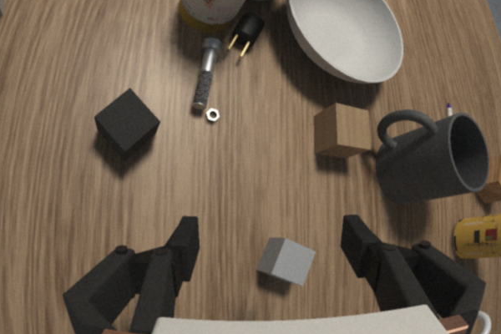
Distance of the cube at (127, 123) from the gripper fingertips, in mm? 128 mm.
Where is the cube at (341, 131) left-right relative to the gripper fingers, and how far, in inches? Right: 2.7 in.
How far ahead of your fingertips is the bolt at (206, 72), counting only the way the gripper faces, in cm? 13.7 cm.
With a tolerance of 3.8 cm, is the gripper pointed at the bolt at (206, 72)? No.
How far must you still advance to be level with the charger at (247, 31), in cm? 16.4 cm.
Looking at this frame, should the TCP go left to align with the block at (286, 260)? No.
